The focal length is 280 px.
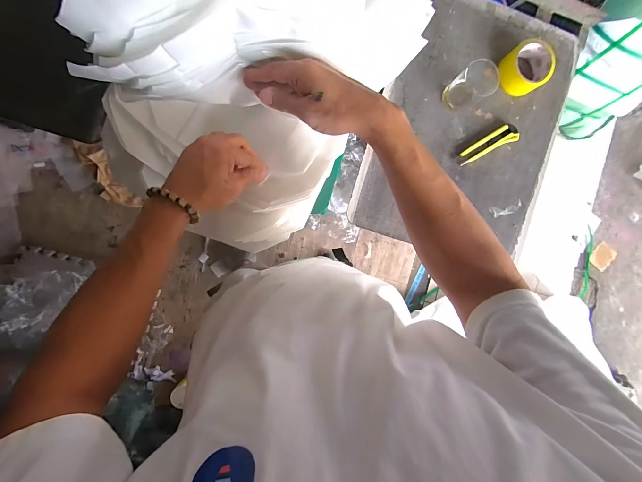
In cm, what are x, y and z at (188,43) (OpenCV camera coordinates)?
(-13.0, -19.4, 28.0)

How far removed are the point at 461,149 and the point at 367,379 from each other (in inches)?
21.47

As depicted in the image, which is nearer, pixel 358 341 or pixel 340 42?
pixel 358 341

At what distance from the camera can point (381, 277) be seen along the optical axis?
4.535ft

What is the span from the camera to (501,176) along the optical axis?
603mm

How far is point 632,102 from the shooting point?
120.4cm

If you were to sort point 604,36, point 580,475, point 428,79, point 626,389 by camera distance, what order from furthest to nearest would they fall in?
1. point 626,389
2. point 604,36
3. point 428,79
4. point 580,475

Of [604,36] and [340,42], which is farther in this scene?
[604,36]

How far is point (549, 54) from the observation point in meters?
0.58

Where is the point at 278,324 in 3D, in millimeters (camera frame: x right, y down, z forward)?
(-47, 91, 311)

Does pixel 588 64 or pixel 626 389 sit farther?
pixel 626 389

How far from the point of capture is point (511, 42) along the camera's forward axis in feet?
2.02

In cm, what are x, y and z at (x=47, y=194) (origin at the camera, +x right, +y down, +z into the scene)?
(-115.8, -19.7, 120.4)

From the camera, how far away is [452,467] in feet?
0.55

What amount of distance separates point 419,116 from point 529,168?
0.868ft

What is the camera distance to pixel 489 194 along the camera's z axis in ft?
1.99

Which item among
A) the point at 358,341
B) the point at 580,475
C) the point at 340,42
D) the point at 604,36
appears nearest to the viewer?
the point at 580,475

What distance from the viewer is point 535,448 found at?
180mm

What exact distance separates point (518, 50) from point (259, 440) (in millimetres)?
780

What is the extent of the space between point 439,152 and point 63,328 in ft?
2.15

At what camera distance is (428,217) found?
0.32 m

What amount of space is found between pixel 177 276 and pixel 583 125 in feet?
6.64

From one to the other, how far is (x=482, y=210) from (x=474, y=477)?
1.833 ft
